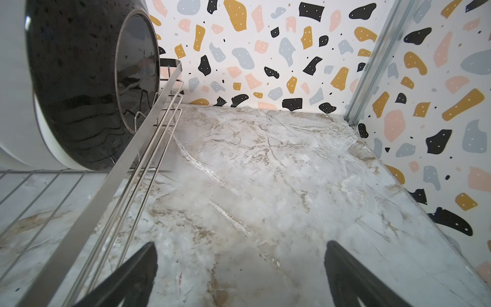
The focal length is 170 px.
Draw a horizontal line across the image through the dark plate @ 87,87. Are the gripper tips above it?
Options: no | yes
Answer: no
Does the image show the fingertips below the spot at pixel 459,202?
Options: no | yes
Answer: yes
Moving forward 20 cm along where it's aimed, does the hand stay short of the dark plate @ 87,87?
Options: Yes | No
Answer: No
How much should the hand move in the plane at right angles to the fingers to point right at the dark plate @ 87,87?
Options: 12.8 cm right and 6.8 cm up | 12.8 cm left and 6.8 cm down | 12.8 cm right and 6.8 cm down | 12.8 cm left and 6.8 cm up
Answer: 12.8 cm left and 6.8 cm up
